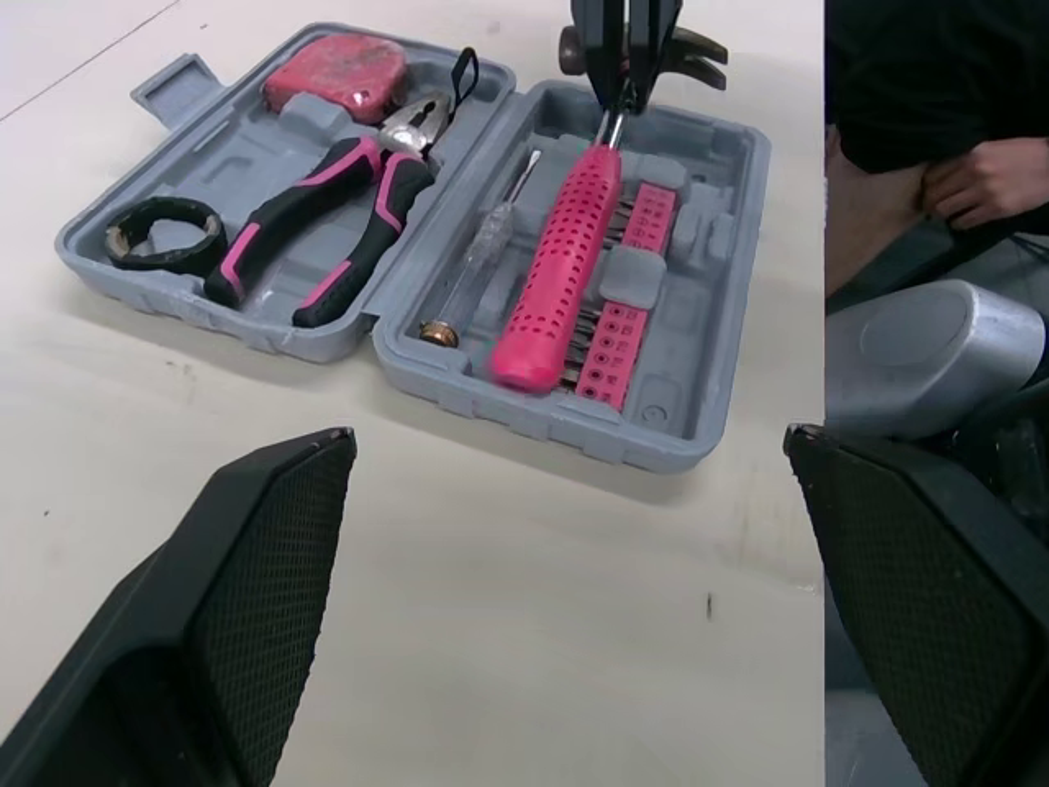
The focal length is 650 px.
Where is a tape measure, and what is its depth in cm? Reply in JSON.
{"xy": [336, 68], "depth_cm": 31.3}
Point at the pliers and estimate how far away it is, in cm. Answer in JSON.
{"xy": [372, 166], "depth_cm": 27.8}
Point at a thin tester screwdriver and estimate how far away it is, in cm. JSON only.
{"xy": [484, 246], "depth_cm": 25.2}
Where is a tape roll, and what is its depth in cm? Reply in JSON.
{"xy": [118, 240], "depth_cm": 24.1}
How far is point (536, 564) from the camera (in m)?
0.20
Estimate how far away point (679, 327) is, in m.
0.25
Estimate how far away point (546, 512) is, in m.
0.21
